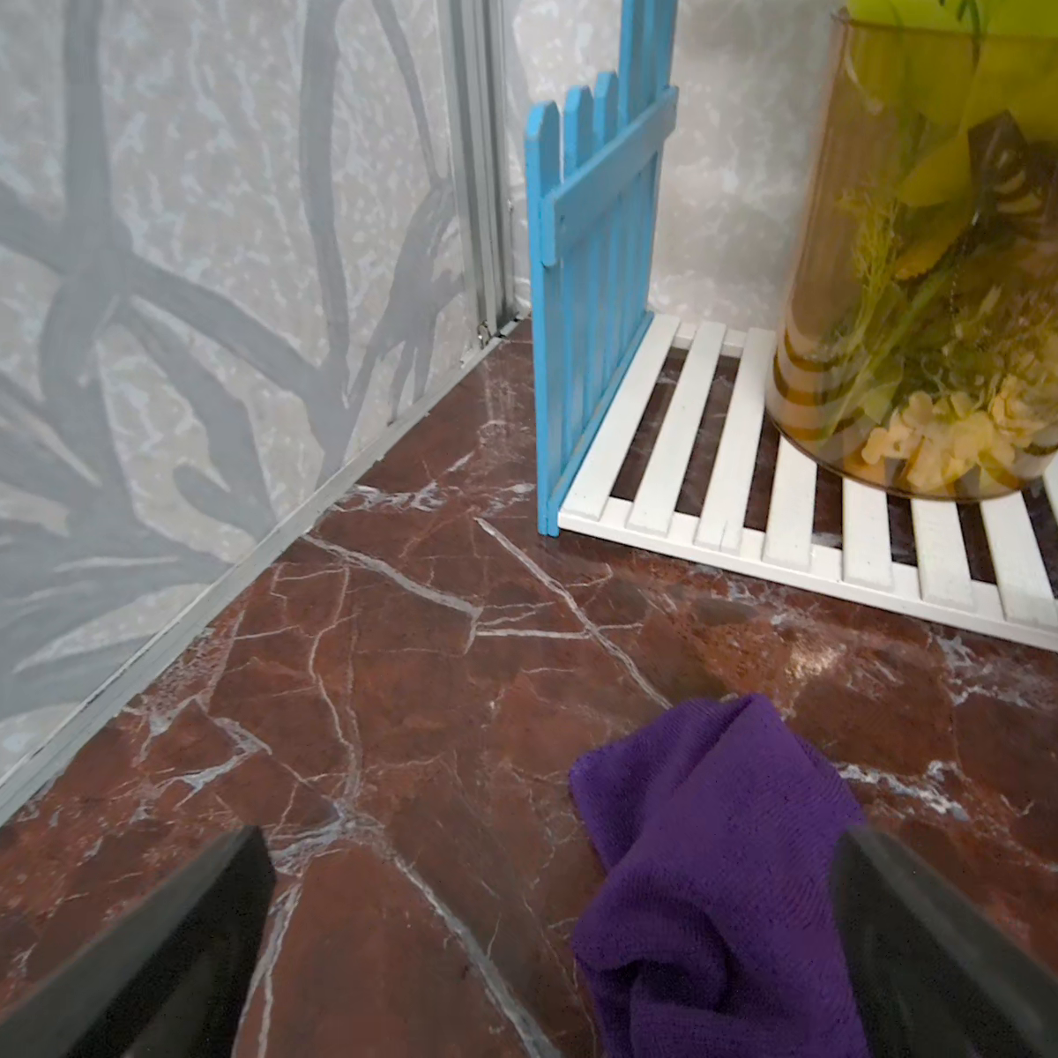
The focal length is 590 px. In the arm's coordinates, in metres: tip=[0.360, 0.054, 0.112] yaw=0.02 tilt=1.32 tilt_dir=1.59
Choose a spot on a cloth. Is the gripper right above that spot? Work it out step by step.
Cloth: at (701, 852)
Going straight down, the gripper lands at: (552, 1026)
Offset right in the image ≈ 0.038 m
Offset up in the image ≈ 0.024 m
Image right, in the arm's axes = (cos(yaw), sin(yaw)) = (cos(0.02), sin(0.02)) = (1.000, 0.020)
Image up, in the arm's axes = (-sin(yaw), cos(yaw)) = (-0.020, 1.000)
Move = offset right × image right + offset up × image up = 0.038 × (1.000, 0.020) + 0.024 × (-0.020, 1.000) = (0.038, 0.025) m
Target = tip + move = (0.360, 0.054) + (0.038, 0.025) = (0.398, 0.079) m
Distance to move = √(0.038² + 0.025²) = 0.045 m
Lined up (within 0.02 m)? 0.045 ≥ 0.02, so no
